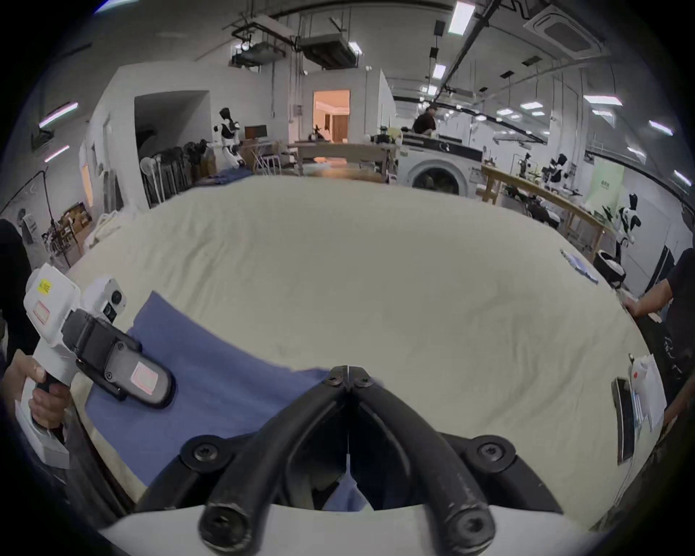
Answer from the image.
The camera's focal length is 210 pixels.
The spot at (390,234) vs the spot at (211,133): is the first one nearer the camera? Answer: yes
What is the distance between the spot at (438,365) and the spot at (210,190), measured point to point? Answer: 104.3 centimetres
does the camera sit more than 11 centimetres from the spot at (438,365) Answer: yes
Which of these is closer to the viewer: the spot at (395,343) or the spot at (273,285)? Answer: the spot at (395,343)
